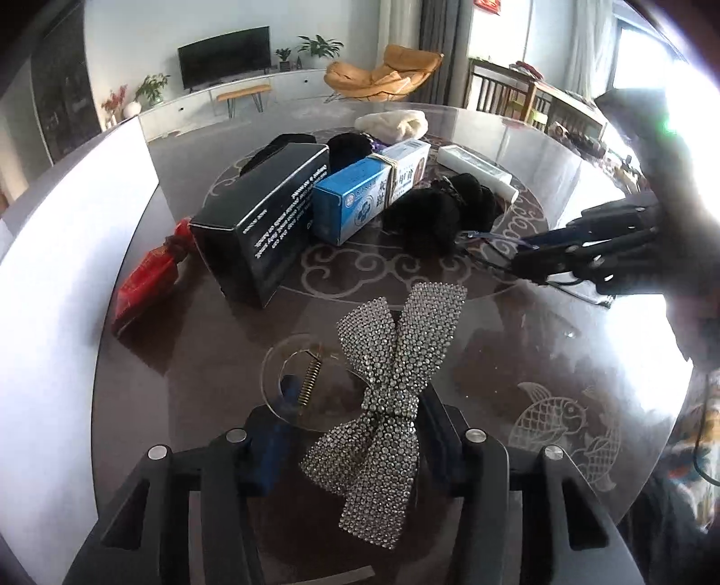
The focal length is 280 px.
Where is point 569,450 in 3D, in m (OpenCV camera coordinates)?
(0.114, 0.074, 0.099)

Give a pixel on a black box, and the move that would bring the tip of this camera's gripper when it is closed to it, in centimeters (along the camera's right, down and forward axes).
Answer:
(265, 220), offset (-4.0, -7.6, -1.1)

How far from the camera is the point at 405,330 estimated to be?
10.4cm

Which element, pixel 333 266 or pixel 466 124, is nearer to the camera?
pixel 333 266

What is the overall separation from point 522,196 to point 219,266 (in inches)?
11.38

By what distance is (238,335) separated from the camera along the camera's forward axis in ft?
0.455

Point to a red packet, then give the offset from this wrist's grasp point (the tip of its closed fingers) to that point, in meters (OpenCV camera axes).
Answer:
(148,273), offset (-0.121, -0.056, 0.001)

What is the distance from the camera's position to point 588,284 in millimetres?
167

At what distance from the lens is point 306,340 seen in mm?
139

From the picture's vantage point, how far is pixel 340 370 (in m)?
0.130

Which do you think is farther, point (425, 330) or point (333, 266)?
point (333, 266)

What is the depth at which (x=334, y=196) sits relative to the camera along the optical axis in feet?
0.460

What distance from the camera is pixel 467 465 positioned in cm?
6.6

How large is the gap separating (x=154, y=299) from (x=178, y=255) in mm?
34

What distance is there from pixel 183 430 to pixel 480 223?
0.214 metres

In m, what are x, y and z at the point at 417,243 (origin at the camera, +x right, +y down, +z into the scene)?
(0.038, -0.039, 0.156)

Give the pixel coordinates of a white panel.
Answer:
[67, 269]

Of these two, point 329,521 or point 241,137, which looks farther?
point 241,137

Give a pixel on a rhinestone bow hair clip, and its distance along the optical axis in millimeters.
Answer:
[397,383], 95 millimeters

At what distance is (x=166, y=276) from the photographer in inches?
5.51

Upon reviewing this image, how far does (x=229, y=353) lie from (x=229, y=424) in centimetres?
3.8

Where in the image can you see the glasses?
[481, 236]
